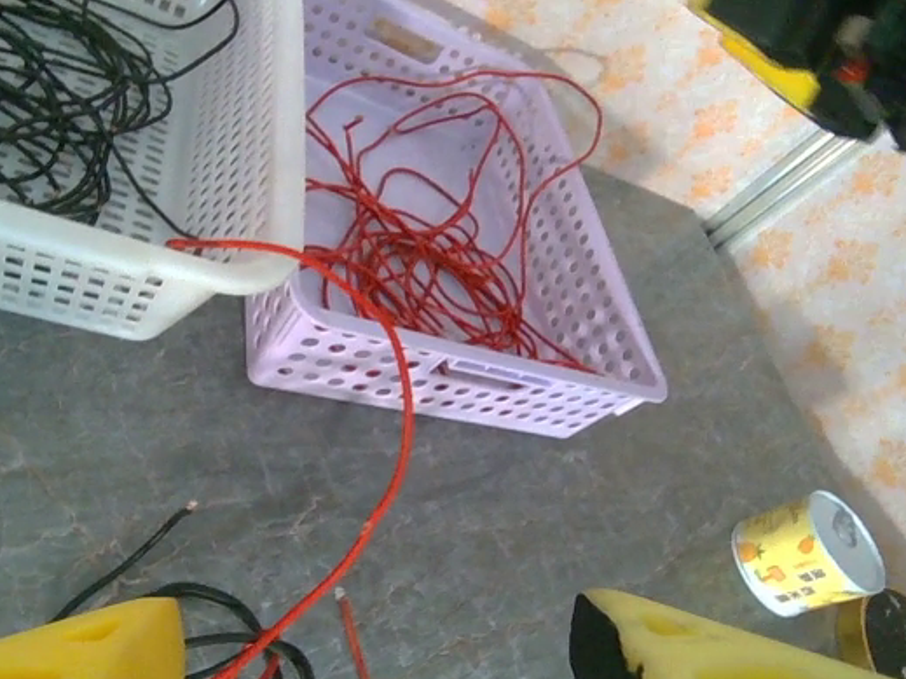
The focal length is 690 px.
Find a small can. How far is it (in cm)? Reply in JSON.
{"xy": [807, 552], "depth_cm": 46.3}
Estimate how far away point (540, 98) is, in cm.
57.2
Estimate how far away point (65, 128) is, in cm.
38.1
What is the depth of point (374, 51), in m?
0.549
